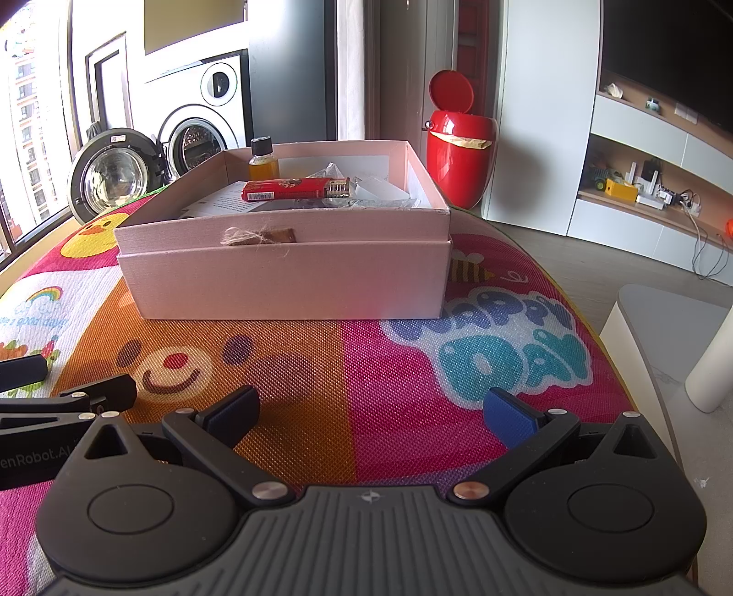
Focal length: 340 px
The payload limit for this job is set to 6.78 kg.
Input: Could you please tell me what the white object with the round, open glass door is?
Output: It is a front-loading washing machine.
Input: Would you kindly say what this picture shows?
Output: It shows a robot gripper's view of an open pink box on a brightly patterned cloth in a home-like room.
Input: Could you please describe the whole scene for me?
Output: An open pink box holding a small bottle, a red packet and some clear plastic sits on a colourful cloth printed with cartoon designs. Behind it are a front-loading washing machine, a red bin with its lid up, and white shelving with various items and cables. Dark gripper parts are visible along the bottom and left of the view.
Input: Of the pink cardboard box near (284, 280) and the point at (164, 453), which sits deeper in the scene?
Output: The pink cardboard box near (284, 280)
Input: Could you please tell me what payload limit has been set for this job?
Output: The payload limit is 6.78 kg.
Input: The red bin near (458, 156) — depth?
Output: Around 104.0 centimetres
